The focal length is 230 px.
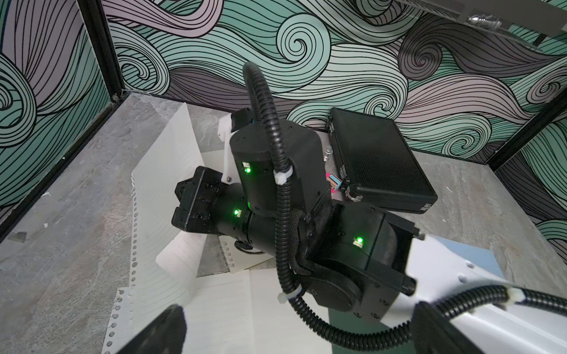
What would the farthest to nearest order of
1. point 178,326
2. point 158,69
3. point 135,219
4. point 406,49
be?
point 158,69, point 406,49, point 135,219, point 178,326

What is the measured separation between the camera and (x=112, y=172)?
0.450 meters

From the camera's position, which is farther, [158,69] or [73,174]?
[158,69]

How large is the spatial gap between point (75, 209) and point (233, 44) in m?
0.445

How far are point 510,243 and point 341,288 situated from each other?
2.093 feet

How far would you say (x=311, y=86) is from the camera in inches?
25.15

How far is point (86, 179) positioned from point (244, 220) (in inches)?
14.71

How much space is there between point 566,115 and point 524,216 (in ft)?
1.019

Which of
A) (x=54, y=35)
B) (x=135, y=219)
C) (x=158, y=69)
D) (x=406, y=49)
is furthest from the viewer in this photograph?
(x=158, y=69)

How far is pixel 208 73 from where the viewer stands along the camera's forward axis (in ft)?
2.040

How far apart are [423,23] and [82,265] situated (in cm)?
78.4

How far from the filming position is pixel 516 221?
58.1 centimetres

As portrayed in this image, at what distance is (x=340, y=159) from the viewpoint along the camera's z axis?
0.542 meters

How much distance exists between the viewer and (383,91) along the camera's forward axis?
64.4cm

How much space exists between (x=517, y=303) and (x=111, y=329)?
16.14 inches

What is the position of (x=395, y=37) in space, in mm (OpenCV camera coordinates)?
(275, -318, 553)

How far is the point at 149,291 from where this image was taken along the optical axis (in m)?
0.336

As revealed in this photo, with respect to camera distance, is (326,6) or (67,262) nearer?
(67,262)

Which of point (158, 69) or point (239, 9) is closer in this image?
point (239, 9)

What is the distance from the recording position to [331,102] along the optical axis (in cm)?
66.8

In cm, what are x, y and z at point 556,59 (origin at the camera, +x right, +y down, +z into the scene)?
(72.6, -29.2, 57.5)

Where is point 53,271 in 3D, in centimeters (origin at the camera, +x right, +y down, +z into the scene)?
(-30.7, 11.9, 33.2)

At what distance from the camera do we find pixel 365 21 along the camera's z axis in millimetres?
533
